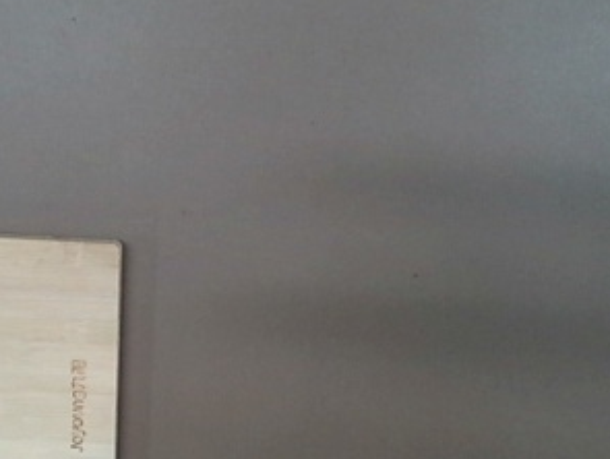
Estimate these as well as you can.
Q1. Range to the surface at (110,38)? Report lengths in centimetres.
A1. The camera is 52.0 centimetres from the surface at (110,38).

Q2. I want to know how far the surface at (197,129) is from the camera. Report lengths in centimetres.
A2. I'd say 53.8 centimetres.

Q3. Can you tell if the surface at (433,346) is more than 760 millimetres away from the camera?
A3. no

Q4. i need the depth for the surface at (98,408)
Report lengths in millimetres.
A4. It's about 551 millimetres away.

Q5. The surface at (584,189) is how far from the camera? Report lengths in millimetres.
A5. Roughly 578 millimetres from the viewpoint.

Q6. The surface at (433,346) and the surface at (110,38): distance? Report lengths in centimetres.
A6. I get 31.0 centimetres.

